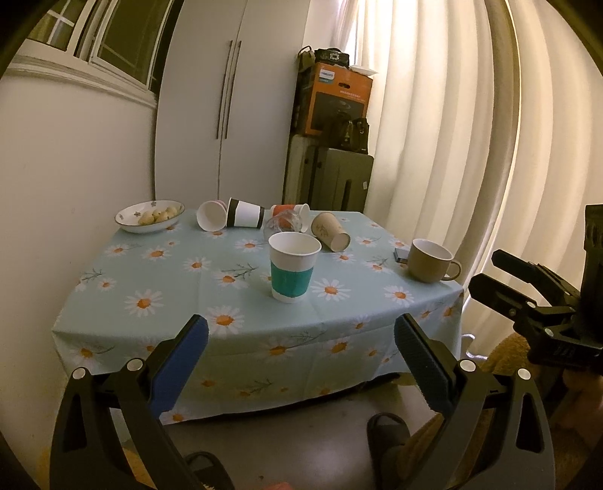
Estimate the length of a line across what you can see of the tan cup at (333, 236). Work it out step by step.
Real span ≈ 10.1 cm
Opposite edges: (317, 215), (342, 249)
Span in the image = sqrt((342 - 317)^2 + (249 - 215)^2) = 42 px
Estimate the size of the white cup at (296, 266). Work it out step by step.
Real span ≈ 10.5 cm
Opposite edges: (294, 232), (298, 301)
Span in the image = sqrt((298 - 294)^2 + (301 - 232)^2) = 69 px
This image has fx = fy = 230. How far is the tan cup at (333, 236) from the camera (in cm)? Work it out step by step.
Depth = focal length * real span / span in the image = 230 * 10.1 / 42 = 55.3 cm
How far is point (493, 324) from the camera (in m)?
0.722
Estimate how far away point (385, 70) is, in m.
1.125
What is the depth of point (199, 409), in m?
0.321
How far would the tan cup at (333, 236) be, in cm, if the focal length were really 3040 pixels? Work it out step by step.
Depth = focal length * real span / span in the image = 3040 * 10.1 / 42 = 731.0 cm
